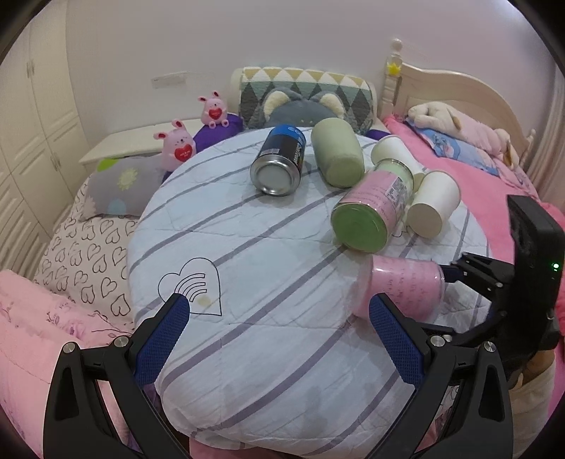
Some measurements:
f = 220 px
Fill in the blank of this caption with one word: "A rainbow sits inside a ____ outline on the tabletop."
Heart
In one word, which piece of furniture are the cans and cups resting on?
Table
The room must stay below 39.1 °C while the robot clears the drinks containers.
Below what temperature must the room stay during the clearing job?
The room must stay below 39.1 °C.
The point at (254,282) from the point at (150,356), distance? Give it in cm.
13.5 cm
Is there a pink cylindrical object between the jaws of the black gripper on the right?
Yes, the black gripper on the right has a pink cylinder between its jaws.
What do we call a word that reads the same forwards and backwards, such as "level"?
It is called a palindrome.
